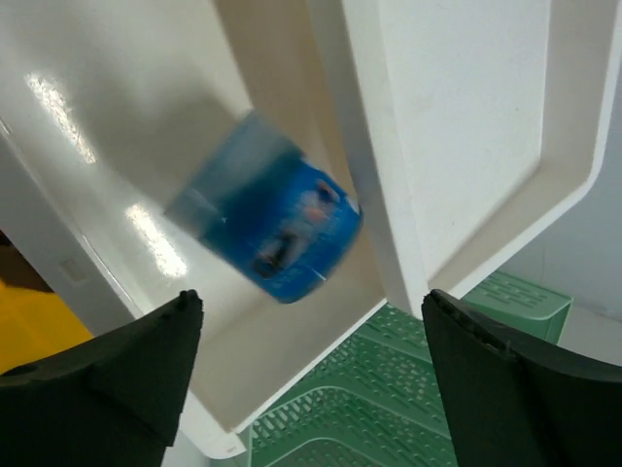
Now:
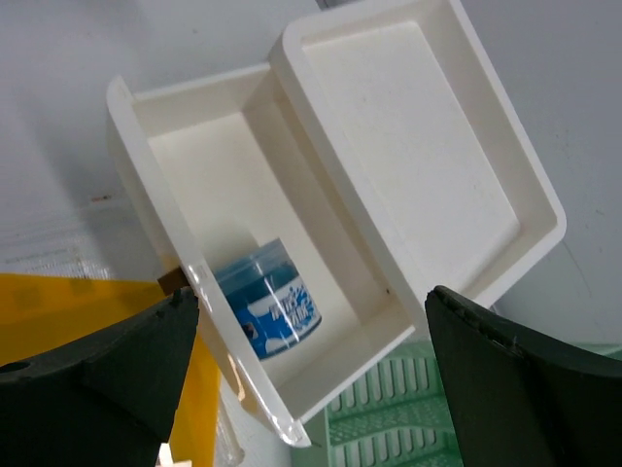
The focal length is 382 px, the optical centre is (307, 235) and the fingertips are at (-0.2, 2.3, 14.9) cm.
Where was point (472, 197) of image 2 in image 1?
[509, 124]
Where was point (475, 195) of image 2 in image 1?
[513, 121]
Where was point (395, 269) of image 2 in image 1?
[390, 248]
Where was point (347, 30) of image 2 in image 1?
out of view
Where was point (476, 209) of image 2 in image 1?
[506, 143]
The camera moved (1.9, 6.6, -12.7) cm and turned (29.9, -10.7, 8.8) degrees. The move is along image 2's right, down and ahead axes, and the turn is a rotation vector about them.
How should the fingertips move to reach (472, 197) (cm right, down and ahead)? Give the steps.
Match in image 1: (509, 124)
Lens distortion: small
Without the rotation = (509, 124) rotated by (-29.9, 10.7, -8.8) degrees = (596, 288)
Disparity in x = 596 - 472 = 124 px
Pixels from centre = 596 - 307 = 289 px
Depth = (focal length * move right - pixels from centre * move ahead) / disparity = (382 * 1.9 - 289 * (-12.7)) / 124 = (725.8 - (-3670.3)) / 124 = 4396.1 / 124 = 35.5 cm
Right of the camera: about 15.6 cm
Down from the camera: about -3.6 cm
Offset = (right, down, depth) - fingertips = (15.6, -3.6, 35.5) - (-0.2, 2.3, 14.9) = (15.8, -5.9, 20.6) cm
Between the fingers? no
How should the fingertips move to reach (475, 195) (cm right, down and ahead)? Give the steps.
Match in image 1: (513, 121)
Lens distortion: small
Without the rotation = (513, 121) rotated by (-29.9, 10.7, -8.8) degrees = (599, 285)
Disparity in x = 599 - 475 = 124 px
Pixels from centre = 599 - 307 = 292 px
Depth = (focal length * move right - pixels from centre * move ahead) / disparity = (382 * 1.9 - 292 * (-12.7)) / 124 = (725.8 - (-3708.4)) / 124 = 4434.2 / 124 = 35.8 cm
Right of the camera: about 16.0 cm
Down from the camera: about -3.8 cm
Offset = (right, down, depth) - fingertips = (16.0, -3.8, 35.8) - (-0.2, 2.3, 14.9) = (16.2, -6.1, 20.9) cm
Between the fingers? no
